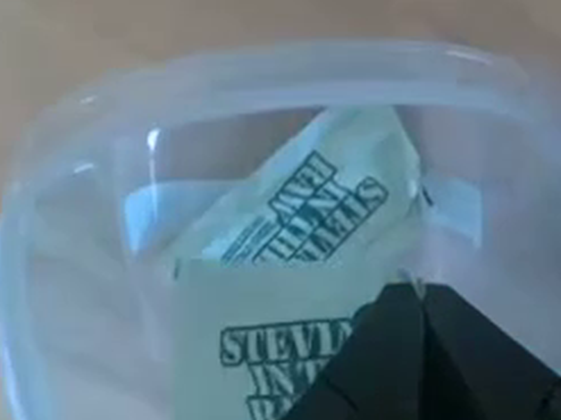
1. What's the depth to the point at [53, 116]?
approx. 15.6 centimetres
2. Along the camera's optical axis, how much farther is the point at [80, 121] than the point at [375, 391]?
approx. 8.7 centimetres
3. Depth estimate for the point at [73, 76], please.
approx. 15.2 centimetres
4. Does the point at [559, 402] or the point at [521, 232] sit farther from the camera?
the point at [521, 232]
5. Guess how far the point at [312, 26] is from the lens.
approx. 14.5 centimetres
